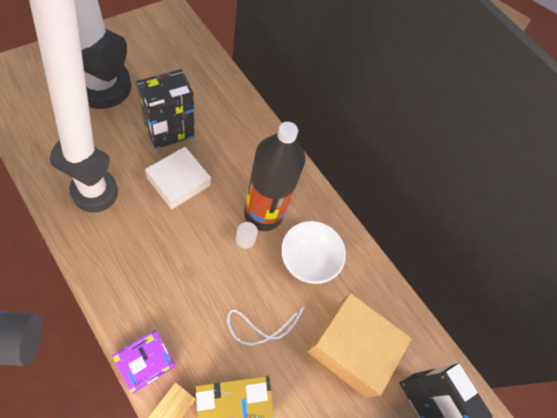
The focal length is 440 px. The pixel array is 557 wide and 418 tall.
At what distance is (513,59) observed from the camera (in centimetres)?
73.5

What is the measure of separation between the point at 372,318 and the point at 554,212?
38.5 centimetres

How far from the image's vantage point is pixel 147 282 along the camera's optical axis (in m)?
0.87

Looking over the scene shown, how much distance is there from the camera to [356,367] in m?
0.78

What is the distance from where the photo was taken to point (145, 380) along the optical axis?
767mm

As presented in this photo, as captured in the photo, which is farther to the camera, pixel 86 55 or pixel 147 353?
pixel 86 55

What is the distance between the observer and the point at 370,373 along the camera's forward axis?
779 mm

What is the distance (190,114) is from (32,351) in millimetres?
533

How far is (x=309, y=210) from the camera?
99.2 cm

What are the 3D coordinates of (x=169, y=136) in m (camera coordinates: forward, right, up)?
(0.978, -0.242, 0.161)

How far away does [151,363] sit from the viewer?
2.560 ft

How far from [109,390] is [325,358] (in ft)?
2.87

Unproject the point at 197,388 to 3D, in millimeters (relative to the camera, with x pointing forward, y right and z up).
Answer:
(734, -134, -299)

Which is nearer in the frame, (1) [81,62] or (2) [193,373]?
(1) [81,62]

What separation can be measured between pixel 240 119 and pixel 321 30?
1.016 ft

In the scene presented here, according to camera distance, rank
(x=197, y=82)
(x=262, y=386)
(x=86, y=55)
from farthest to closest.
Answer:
1. (x=197, y=82)
2. (x=86, y=55)
3. (x=262, y=386)

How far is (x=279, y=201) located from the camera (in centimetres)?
82.9

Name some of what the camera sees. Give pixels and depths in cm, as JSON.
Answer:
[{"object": "box", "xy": [144, 361], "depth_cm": 77.9}, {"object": "cylinder", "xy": [246, 235], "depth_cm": 89.7}]
